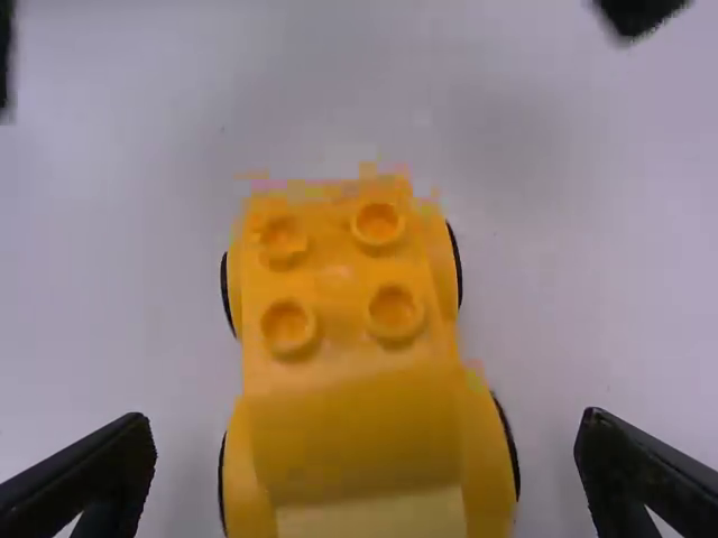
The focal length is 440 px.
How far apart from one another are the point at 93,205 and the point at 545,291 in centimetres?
16.3

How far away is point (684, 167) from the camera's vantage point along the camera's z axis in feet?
0.516

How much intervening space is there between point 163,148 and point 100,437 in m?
0.130

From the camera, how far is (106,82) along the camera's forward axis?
19.9 cm

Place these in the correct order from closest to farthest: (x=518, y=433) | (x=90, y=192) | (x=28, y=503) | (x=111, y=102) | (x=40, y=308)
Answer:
(x=28, y=503) < (x=518, y=433) < (x=40, y=308) < (x=90, y=192) < (x=111, y=102)

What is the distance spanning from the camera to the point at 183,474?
0.116 metres

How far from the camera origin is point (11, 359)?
0.442 ft

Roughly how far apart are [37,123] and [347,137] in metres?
0.136

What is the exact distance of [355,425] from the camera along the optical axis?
0.071 meters

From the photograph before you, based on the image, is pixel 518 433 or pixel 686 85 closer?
pixel 518 433

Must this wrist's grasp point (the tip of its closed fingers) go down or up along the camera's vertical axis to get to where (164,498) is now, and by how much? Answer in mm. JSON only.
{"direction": "down", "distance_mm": 24}

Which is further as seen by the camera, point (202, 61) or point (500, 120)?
point (202, 61)

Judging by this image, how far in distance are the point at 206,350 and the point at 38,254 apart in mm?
76

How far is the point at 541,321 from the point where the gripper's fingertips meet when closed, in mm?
68

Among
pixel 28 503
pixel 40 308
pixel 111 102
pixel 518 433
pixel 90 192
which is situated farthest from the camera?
pixel 111 102

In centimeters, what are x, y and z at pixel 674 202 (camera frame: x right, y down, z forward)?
(10.8, -2.5, 15.0)

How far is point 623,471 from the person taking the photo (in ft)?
0.255

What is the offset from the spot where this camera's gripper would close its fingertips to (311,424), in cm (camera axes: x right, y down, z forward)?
(-0.9, -1.1, -2.4)

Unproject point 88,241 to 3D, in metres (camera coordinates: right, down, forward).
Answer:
(-0.097, -0.012, 0.155)

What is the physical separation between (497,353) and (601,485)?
1.85 inches

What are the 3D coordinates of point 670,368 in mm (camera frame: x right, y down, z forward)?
(87, 27, 123)

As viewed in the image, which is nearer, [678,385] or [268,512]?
[268,512]

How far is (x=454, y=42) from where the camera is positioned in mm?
199

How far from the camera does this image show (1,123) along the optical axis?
0.189m

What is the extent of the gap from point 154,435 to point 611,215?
0.522 ft

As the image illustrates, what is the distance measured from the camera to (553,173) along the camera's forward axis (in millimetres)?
159

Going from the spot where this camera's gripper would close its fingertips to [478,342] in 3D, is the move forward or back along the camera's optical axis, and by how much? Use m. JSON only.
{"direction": "forward", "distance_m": 0.035}
